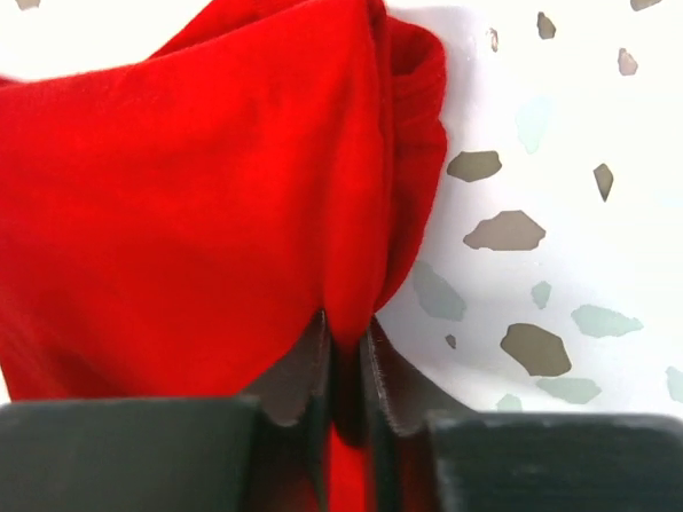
Along the optical axis, the spot at pixel (46, 377) lies beyond the spot at pixel (134, 474) by 0.176m.
The distance from the camera to the red cloth located at (204, 205) is 0.140m.
Between the spot at pixel (157, 37) and the spot at pixel (589, 241), the one lying at greater depth is the spot at pixel (157, 37).
